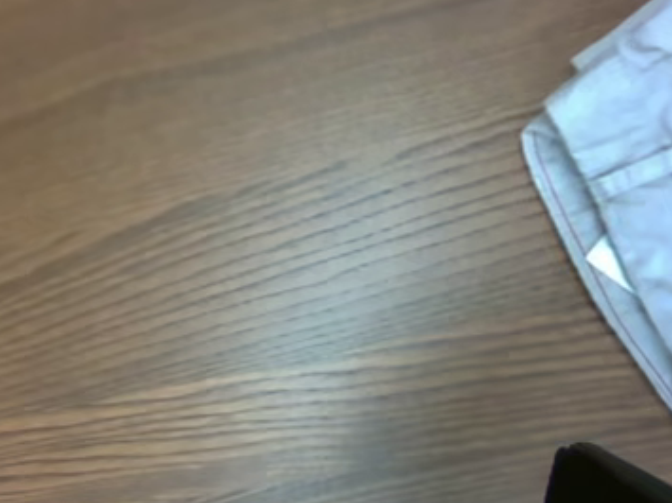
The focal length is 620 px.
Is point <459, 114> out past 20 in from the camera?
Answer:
no
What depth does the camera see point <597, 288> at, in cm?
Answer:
Around 36.3 cm.
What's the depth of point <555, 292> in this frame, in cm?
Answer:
Close to 37.9 cm.
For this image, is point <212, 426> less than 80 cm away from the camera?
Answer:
yes
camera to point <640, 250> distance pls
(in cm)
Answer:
The camera is 33.9 cm from point <640, 250>.
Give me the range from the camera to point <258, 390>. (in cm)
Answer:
I'd estimate 39.3 cm.
